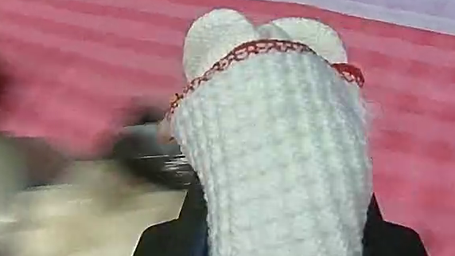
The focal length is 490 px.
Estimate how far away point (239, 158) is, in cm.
9.3
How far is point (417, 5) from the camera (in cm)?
32.6
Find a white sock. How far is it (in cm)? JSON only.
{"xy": [285, 238], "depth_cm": 8.3}
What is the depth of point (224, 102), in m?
0.10
